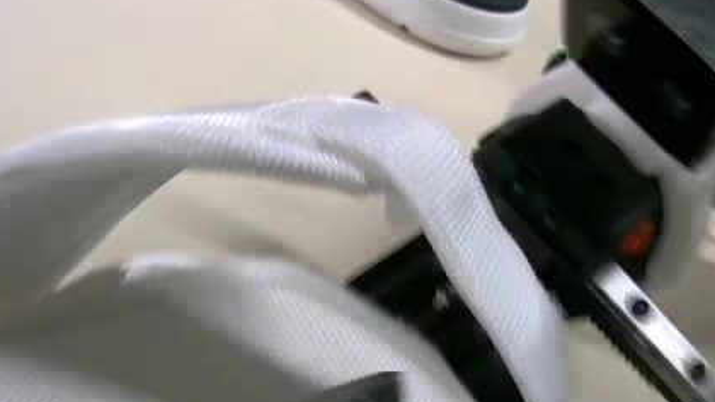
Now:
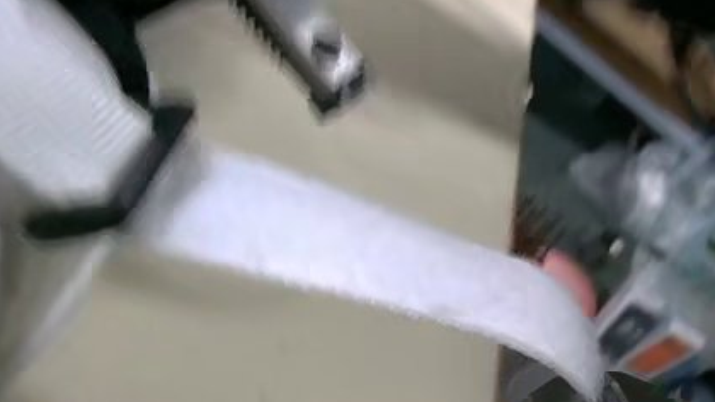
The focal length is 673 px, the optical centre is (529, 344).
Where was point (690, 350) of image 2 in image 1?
out of view
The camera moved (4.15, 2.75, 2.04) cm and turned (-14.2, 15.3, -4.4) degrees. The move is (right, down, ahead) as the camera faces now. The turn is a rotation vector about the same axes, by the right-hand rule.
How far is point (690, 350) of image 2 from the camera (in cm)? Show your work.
Match in image 1: out of view, so can't triangulate
Estimated depth ≈ 126.8 cm
